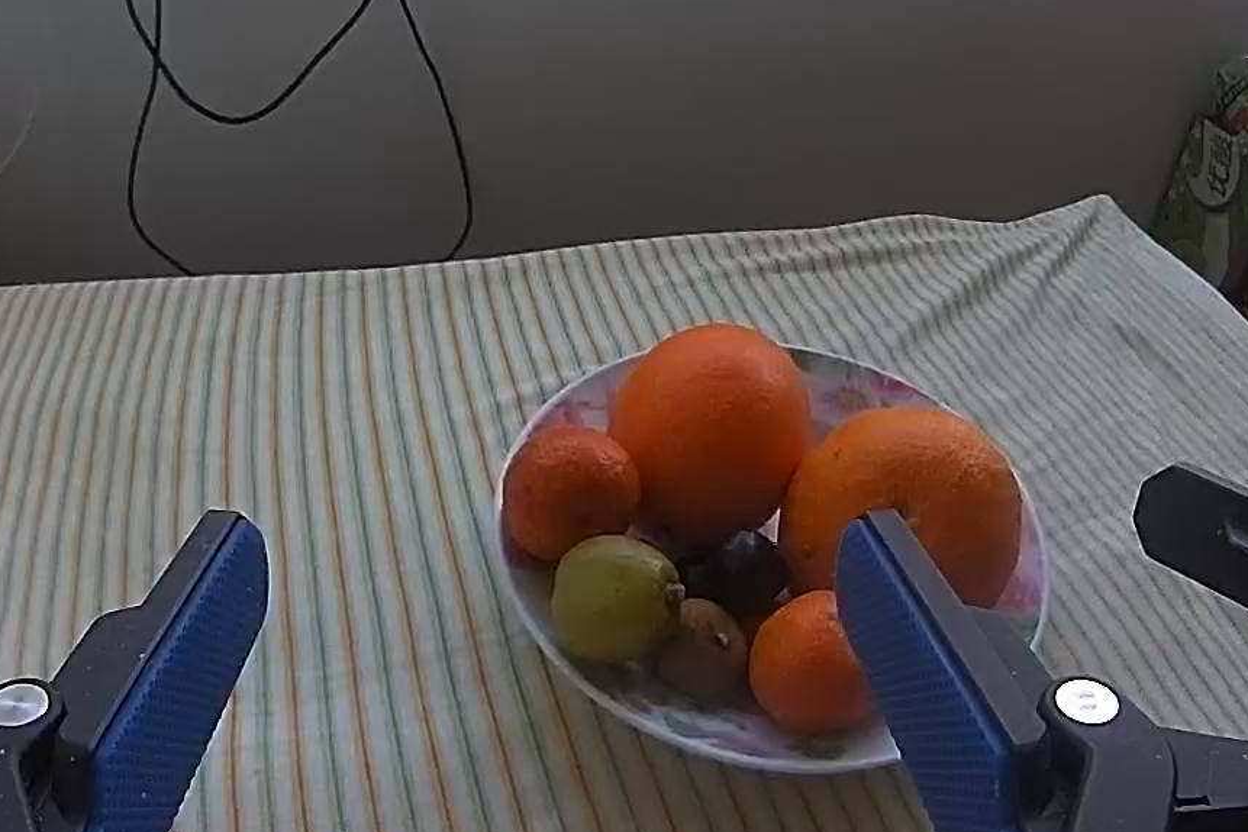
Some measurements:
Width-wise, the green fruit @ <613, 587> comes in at 3.3 centimetres.
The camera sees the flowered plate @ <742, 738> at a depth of 20.3 centimetres.
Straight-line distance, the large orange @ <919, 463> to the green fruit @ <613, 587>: 9.1 centimetres.
